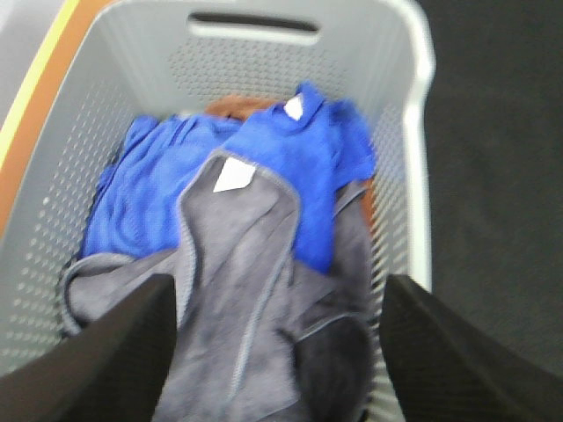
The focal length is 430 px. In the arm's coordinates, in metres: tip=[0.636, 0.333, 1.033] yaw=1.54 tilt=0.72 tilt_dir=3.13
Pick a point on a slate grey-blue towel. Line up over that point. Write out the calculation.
Slate grey-blue towel: at (250, 309)
Spot straight below the gripper: (275, 336)
Error right in the image ≈ -0.019 m
Error up in the image ≈ 0.018 m
Image right, in the arm's axes = (cos(yaw), sin(yaw)) = (cos(1.54), sin(1.54)) = (0.031, 1.000)
Image up, in the arm's axes = (-sin(yaw), cos(yaw)) = (-1.000, 0.031)
Move = error right × image right + error up × image up = -0.019 × (0.031, 1.000) + 0.018 × (-1.000, 0.031) = (-0.019, -0.018) m
Target = tip + move = (0.636, 0.333) + (-0.019, -0.018) = (0.617, 0.315) m
Length of the move = √((-0.019)² + (-0.018)²) = 0.026 m
Lined up before the move (within 0.02 m)? 0.026 ≥ 0.02, so no
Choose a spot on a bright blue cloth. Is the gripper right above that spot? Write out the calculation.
Bright blue cloth: at (290, 154)
Spot straight below the gripper: (275, 336)
Error right in the image ≈ 0.012 m
Error up in the image ≈ 0.157 m
Image right, in the arm's axes = (cos(yaw), sin(yaw)) = (cos(1.54), sin(1.54)) = (0.031, 1.000)
Image up, in the arm's axes = (-sin(yaw), cos(yaw)) = (-1.000, 0.031)
Move = error right × image right + error up × image up = 0.012 × (0.031, 1.000) + 0.157 × (-1.000, 0.031) = (-0.157, 0.017) m
Target = tip + move = (0.636, 0.333) + (-0.157, 0.017) = (0.479, 0.350) m
Length of the move = √((-0.157)² + 0.017²) = 0.158 m
Lined up (within 0.02 m)? 0.158 ≥ 0.02, so no
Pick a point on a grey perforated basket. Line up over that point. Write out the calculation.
Grey perforated basket: at (396, 105)
Spot straight below the gripper: (275, 336)
Error right in the image ≈ 0.092 m
Error up in the image ≈ 0.171 m
Image right, in the arm's axes = (cos(yaw), sin(yaw)) = (cos(1.54), sin(1.54)) = (0.031, 1.000)
Image up, in the arm's axes = (-sin(yaw), cos(yaw)) = (-1.000, 0.031)
Move = error right × image right + error up × image up = 0.092 × (0.031, 1.000) + 0.171 × (-1.000, 0.031) = (-0.168, 0.097) m
Target = tip + move = (0.636, 0.333) + (-0.168, 0.097) = (0.468, 0.430) m
Length of the move = √((-0.168)² + 0.097²) = 0.194 m
Lined up before the move (within 0.02 m)? 0.194 ≥ 0.02, so no
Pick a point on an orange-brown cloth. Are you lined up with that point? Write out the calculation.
Orange-brown cloth: at (238, 105)
Spot straight below the gripper: (275, 336)
Error right in the image ≈ -0.041 m
Error up in the image ≈ 0.232 m
Image right, in the arm's axes = (cos(yaw), sin(yaw)) = (cos(1.54), sin(1.54)) = (0.031, 1.000)
Image up, in the arm's axes = (-sin(yaw), cos(yaw)) = (-1.000, 0.031)
Move = error right × image right + error up × image up = -0.041 × (0.031, 1.000) + 0.232 × (-1.000, 0.031) = (-0.233, -0.034) m
Target = tip + move = (0.636, 0.333) + (-0.233, -0.034) = (0.403, 0.299) m
Length of the move = √((-0.233)² + (-0.034)²) = 0.235 m
Lined up (within 0.02 m)? 0.235 ≥ 0.02, so no
